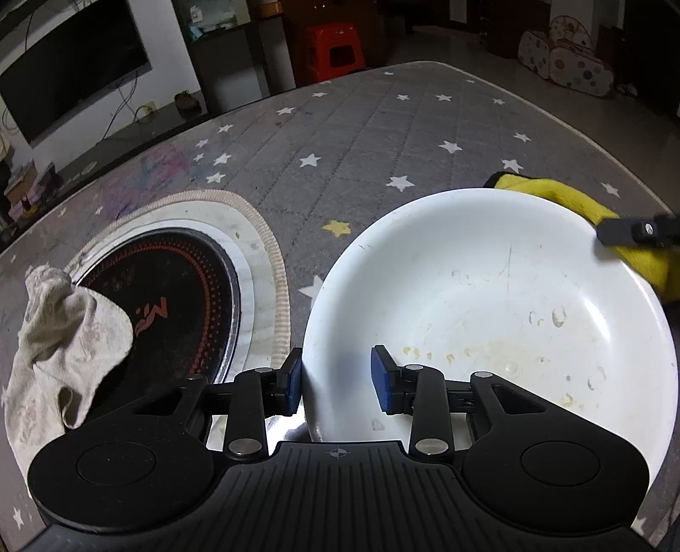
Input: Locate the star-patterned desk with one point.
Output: (361, 140)
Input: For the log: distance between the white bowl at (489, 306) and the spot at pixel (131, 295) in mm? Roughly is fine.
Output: 280 mm
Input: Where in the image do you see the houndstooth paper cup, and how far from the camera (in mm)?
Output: I can't spot any houndstooth paper cup.
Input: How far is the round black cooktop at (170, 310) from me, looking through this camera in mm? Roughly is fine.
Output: 222 mm
